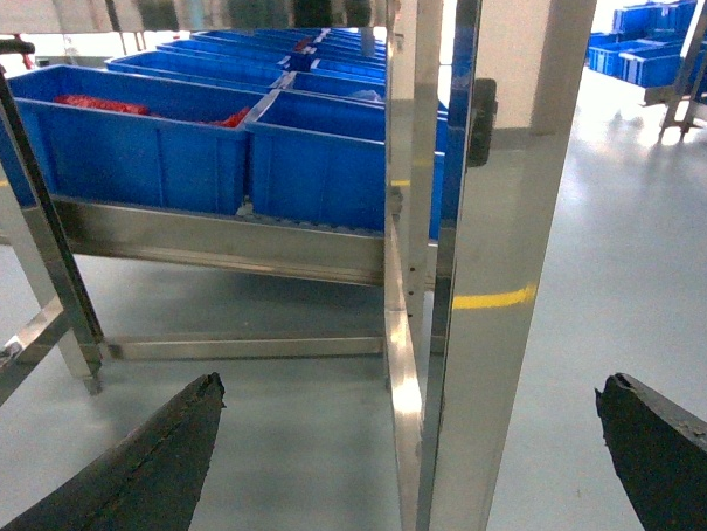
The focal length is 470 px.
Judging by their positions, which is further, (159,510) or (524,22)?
(524,22)

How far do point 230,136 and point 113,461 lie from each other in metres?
0.801

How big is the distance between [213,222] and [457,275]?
0.727 metres

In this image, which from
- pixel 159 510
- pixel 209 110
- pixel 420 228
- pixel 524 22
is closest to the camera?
pixel 159 510

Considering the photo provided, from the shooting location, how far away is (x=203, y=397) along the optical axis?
0.303ft

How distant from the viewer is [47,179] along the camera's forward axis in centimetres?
84.0

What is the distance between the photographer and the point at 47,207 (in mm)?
774

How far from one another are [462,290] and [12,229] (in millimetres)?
788

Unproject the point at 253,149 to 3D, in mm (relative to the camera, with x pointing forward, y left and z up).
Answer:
(842, 178, 206)

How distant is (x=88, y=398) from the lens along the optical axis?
0.883m

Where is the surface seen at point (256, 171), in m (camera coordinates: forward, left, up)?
(0.858, 0.175, 0.170)

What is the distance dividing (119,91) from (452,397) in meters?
1.141

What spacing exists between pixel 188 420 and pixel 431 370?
0.176 meters

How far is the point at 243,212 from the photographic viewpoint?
903mm

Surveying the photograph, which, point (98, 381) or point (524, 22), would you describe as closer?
point (524, 22)

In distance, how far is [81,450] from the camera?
778mm

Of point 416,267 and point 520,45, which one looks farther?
point 416,267

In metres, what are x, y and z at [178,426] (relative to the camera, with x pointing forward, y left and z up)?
(0.082, 0.031, -0.028)

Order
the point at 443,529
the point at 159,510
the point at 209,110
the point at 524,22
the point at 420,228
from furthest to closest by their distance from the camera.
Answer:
the point at 209,110, the point at 420,228, the point at 443,529, the point at 524,22, the point at 159,510

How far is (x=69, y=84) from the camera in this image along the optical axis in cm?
107.2

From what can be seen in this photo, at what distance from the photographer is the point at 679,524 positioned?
0.075 m

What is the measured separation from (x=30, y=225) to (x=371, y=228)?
56.9cm

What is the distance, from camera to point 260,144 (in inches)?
32.72
